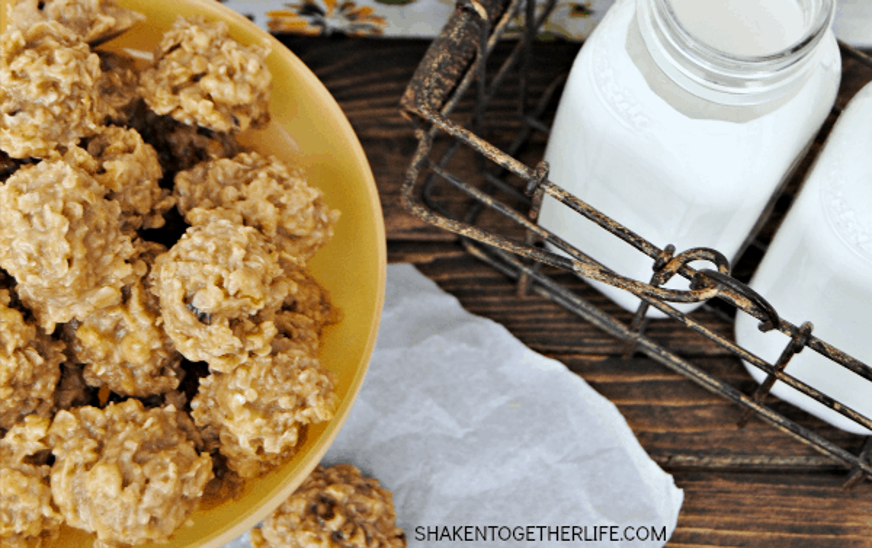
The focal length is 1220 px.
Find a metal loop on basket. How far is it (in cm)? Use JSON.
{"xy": [743, 292], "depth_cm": 38.6}
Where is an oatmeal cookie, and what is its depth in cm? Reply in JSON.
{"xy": [259, 201], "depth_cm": 40.2}
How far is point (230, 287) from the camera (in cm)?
37.5
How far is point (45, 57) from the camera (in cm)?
38.0
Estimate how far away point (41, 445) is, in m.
0.388
